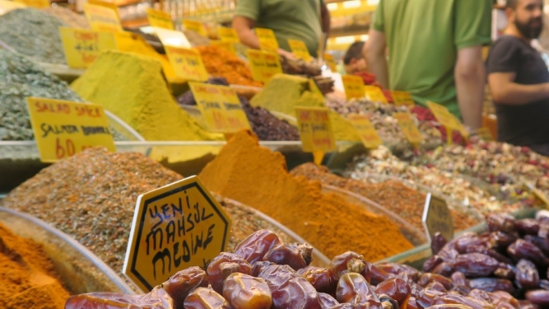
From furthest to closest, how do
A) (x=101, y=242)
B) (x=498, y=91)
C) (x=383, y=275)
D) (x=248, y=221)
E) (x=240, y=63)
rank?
(x=498, y=91) > (x=240, y=63) > (x=248, y=221) > (x=101, y=242) > (x=383, y=275)

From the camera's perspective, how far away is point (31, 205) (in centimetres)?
122

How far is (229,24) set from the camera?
591 cm

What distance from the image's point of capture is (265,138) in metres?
2.05

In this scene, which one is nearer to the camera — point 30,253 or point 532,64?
point 30,253

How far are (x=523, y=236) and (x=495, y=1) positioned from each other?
15.8 feet

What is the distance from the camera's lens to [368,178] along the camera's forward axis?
216 centimetres

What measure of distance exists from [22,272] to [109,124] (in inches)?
34.4

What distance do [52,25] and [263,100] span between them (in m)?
0.94

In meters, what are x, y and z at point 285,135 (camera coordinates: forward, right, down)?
(2.11, 0.04, -0.07)

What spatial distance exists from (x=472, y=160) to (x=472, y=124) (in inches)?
33.7

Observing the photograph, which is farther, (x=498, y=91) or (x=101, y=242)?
(x=498, y=91)

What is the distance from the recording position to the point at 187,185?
0.93 metres

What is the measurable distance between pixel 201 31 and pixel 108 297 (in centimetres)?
316

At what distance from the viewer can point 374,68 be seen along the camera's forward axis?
3997 mm

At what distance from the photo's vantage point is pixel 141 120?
180cm

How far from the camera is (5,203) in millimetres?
1276

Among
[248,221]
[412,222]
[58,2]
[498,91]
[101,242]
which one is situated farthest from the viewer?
[58,2]

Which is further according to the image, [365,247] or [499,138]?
[499,138]

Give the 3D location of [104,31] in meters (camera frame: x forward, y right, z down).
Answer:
(2.35, -0.70, -0.51)

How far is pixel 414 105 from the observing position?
336cm

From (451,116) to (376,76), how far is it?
101cm

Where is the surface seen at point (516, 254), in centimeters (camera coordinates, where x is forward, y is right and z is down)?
(131, 56, 23)
